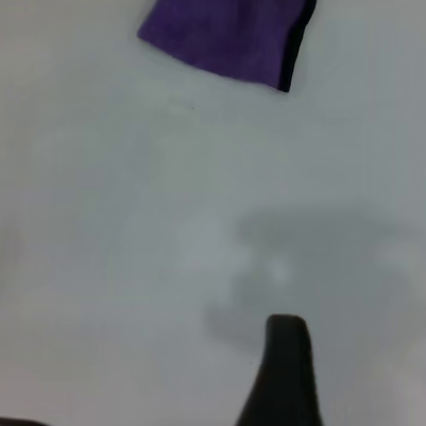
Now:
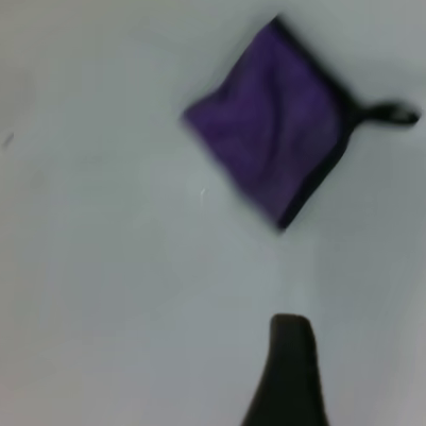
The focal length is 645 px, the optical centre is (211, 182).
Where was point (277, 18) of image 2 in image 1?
out of view
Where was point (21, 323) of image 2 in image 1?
[13, 267]
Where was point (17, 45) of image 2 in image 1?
out of view
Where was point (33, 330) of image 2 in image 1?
[26, 274]
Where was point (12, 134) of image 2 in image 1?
out of view
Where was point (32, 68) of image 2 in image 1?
out of view
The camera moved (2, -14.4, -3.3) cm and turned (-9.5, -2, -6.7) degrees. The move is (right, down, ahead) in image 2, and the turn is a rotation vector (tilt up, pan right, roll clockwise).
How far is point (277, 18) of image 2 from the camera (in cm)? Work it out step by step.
Same point in image 1: out of view, so can't triangulate
Depth ≈ 47.1 cm
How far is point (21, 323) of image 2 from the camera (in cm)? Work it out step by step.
Same point in image 1: (13, 267)
Lens distortion: small
Corrected for the turn = (13, 267) rotated by (9.5, 2, 6.7) degrees = (36, 137)
Disparity in y = 137 − 323 = -186 px
Pixels from centre = 137 − 182 = -45 px
Depth = (focal length × move down − pixels from centre × move ahead) ÷ disparity = (645 × (-14.4) − (-45) × (-3.3)) ÷ (-186) = (-9288 − 148.5) ÷ (-186) = -9436.5 ÷ (-186) = 50.7 cm
